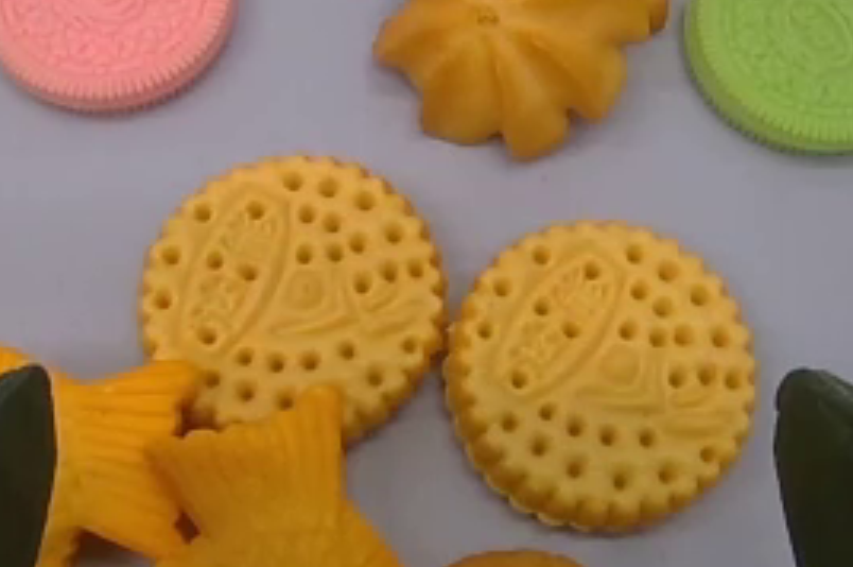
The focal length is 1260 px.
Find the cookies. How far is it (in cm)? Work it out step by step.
Location: (288, 291)
Edges: (142, 279), (443, 307)
Span in the image = √((443 - 142)² + (307 - 279)²) = 302 px
Actual span ≈ 4.6 cm
Depth = focal length × actual span / span in the image = 1260 × 4.6 / 302 = 19.2 cm
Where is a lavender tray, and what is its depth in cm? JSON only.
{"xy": [307, 55], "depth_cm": 22.0}
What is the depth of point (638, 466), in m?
0.183
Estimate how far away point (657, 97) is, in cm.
21.9
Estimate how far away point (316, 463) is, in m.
0.174
